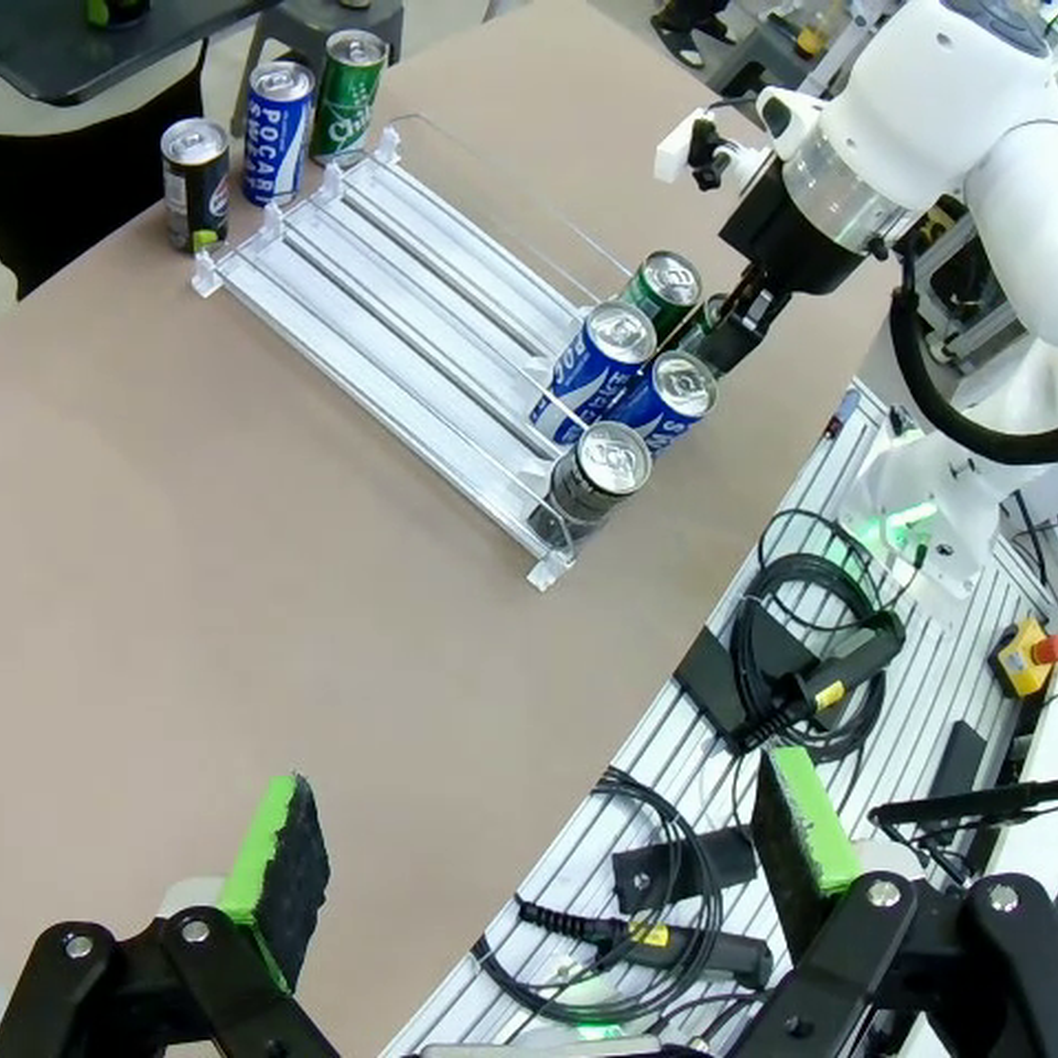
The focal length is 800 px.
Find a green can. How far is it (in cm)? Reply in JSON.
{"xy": [664, 287], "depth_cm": 55.8}
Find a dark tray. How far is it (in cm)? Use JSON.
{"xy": [36, 45], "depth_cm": 44.2}
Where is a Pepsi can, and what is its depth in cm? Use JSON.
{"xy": [283, 87], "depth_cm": 54.2}
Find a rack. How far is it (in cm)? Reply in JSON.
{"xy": [439, 314], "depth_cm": 65.8}
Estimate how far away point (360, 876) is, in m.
0.51
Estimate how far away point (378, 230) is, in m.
0.67
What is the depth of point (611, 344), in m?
0.53
